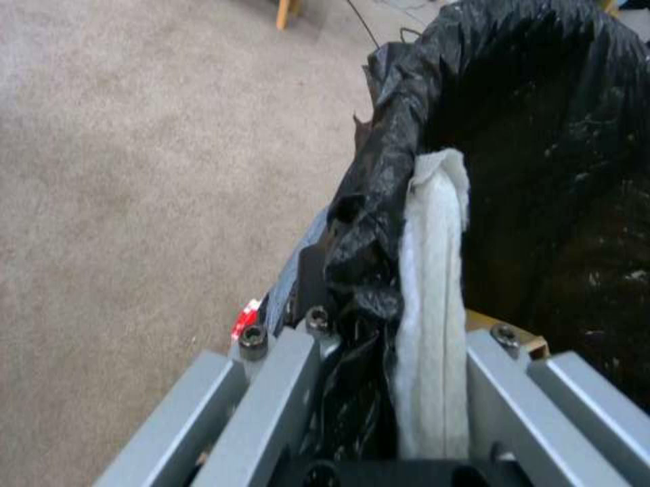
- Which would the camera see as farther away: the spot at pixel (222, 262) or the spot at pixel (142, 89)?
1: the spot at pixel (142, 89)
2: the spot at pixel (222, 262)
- 1
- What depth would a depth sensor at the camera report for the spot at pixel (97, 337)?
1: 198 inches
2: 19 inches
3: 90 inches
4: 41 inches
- 2
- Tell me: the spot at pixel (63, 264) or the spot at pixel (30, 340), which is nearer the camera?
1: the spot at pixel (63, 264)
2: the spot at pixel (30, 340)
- 2
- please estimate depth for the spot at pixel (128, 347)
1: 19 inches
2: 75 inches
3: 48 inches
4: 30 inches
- 1
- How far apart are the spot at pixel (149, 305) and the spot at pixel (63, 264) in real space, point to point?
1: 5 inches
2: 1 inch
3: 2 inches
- 1
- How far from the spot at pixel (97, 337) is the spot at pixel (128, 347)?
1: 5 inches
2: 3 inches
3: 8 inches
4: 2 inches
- 4
